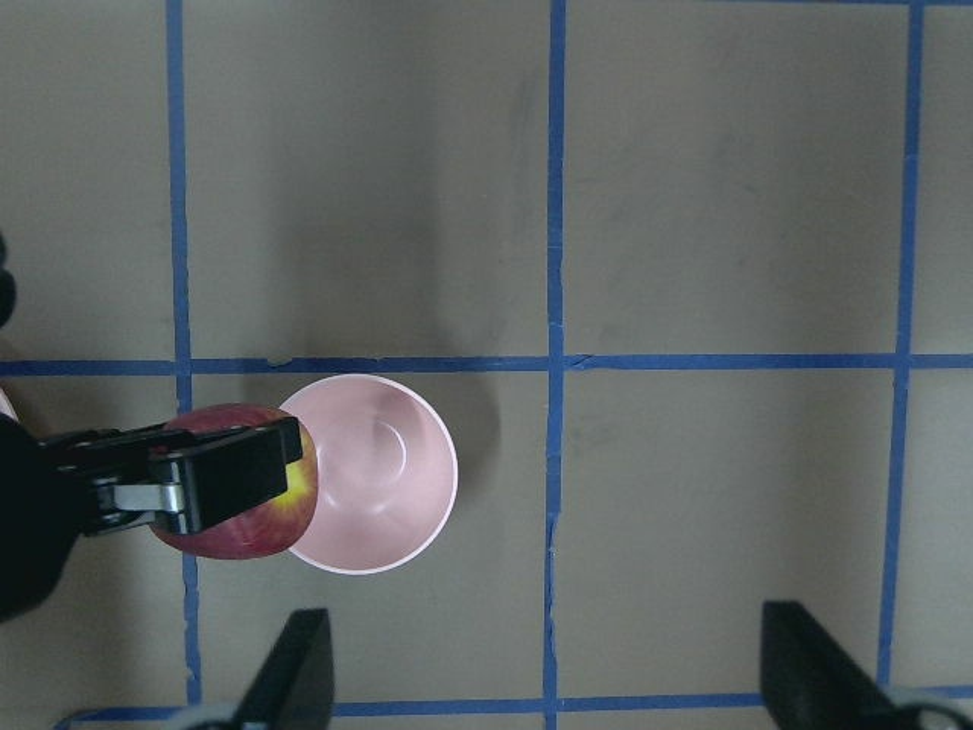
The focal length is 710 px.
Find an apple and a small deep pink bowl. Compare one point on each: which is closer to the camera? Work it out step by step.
Apple: pixel (271, 525), depth: about 33.6 cm
Small deep pink bowl: pixel (386, 452), depth: about 47.0 cm
Compare the depths: 33.6 < 47.0
Closer to the camera: apple
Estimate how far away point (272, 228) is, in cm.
45.4
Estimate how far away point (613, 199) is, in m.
0.460
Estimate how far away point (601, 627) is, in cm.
48.5
